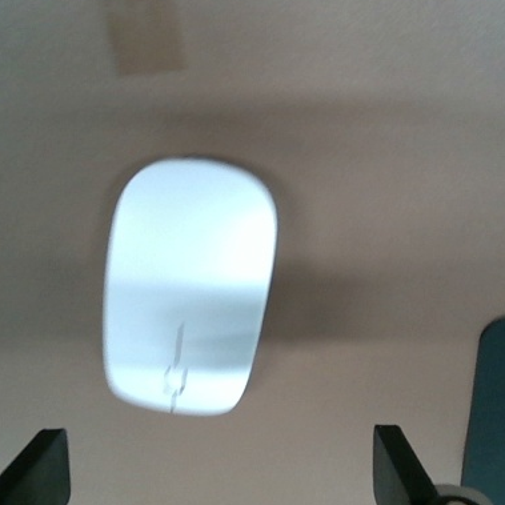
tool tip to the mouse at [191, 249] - 0.07m.
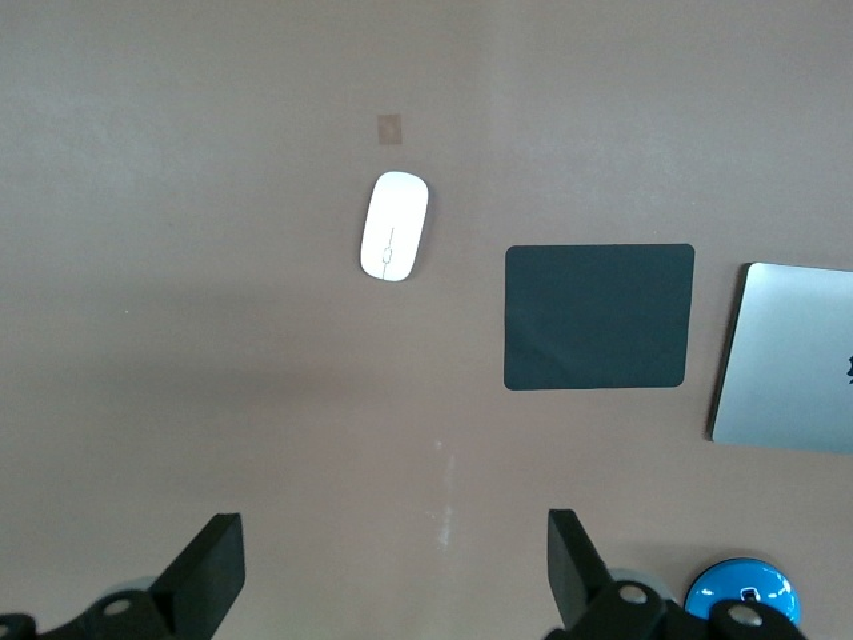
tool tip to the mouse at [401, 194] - 0.43m.
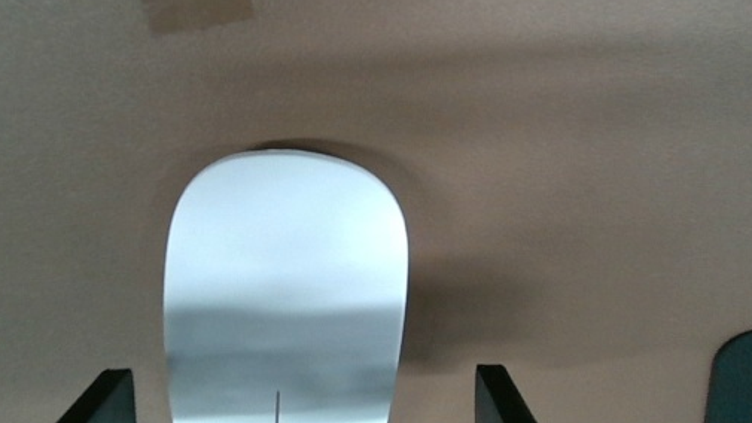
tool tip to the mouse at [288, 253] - 0.05m.
